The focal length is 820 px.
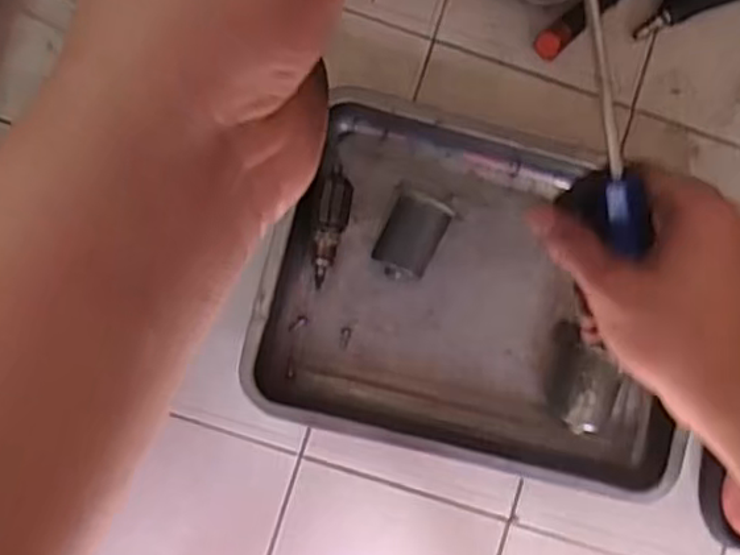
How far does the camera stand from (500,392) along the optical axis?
2.490 feet

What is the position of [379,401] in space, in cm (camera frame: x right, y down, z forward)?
(0.8, 11.4, 75.3)

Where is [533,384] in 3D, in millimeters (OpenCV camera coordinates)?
(151, 99, 756)

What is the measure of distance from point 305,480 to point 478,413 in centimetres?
17.0

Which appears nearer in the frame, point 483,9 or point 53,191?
point 53,191

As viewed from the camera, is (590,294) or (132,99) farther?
(590,294)

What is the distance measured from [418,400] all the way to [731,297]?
44.3 centimetres

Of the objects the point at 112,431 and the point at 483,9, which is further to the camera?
the point at 483,9

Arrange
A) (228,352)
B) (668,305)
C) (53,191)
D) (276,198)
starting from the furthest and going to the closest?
(228,352) → (668,305) → (276,198) → (53,191)

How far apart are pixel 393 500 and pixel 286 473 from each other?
0.333 feet

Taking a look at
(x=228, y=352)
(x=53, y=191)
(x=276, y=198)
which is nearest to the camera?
(x=53, y=191)

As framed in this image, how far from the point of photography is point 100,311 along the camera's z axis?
16.3 cm

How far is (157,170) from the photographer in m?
0.161

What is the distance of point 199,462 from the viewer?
0.708m

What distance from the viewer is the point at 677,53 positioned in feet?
2.557

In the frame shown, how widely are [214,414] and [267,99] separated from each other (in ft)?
1.864

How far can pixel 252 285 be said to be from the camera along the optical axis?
698 millimetres

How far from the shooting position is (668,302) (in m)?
0.344

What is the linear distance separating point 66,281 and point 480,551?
0.661 m

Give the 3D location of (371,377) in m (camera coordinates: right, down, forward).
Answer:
(0.001, 0.092, 0.752)

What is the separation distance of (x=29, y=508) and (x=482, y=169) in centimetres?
63.7

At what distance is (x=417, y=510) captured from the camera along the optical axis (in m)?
0.751

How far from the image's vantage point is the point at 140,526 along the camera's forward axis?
2.259 feet
